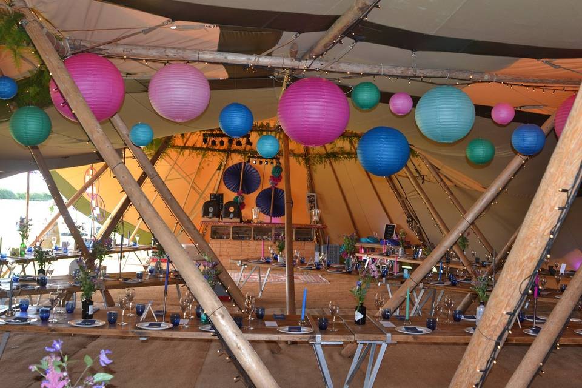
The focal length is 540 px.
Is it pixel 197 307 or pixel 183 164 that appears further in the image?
pixel 183 164

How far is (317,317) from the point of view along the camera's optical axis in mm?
4793

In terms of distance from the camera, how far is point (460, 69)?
5.04 meters

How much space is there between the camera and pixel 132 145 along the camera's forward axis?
516 cm

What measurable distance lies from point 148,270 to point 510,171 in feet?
15.7

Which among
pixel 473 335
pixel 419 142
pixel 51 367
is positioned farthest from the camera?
pixel 419 142

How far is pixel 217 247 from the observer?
43.9 feet

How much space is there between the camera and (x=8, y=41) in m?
3.44

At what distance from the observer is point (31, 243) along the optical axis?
34.4 ft

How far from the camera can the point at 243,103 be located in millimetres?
6426

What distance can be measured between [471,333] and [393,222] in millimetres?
9111

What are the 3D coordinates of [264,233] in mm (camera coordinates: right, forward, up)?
(-667, 13609, -1004)

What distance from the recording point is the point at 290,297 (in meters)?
6.74

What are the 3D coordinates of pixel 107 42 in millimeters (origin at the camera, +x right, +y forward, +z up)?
(-1386, 4055, 1144)

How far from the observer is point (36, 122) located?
14.4 ft

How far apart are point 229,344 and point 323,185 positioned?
36.9 feet

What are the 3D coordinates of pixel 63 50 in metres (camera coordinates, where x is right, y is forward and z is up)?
(-1.70, 4.03, 1.07)

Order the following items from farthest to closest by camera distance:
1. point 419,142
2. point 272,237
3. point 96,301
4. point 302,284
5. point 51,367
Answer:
point 272,237 > point 302,284 > point 96,301 > point 419,142 > point 51,367

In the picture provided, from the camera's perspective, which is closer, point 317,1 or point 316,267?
point 317,1

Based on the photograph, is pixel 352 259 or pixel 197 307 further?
pixel 352 259

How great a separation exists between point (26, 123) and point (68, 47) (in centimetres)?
77

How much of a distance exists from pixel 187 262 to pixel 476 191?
816 centimetres

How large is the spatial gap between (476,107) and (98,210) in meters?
9.80
